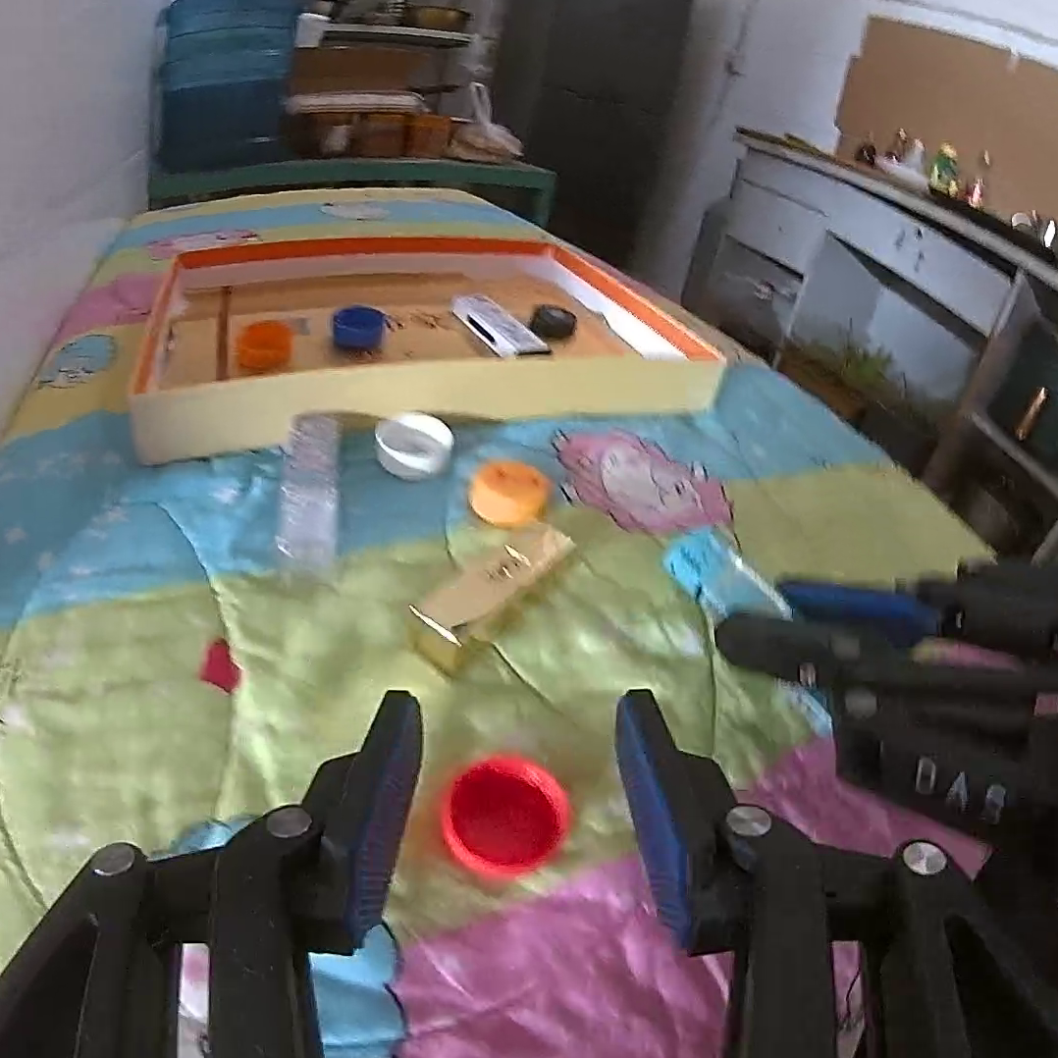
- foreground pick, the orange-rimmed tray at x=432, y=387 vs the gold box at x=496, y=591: gold box
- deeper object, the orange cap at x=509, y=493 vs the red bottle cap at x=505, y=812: orange cap
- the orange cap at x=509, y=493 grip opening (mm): 30
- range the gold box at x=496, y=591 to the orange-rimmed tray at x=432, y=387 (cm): 11
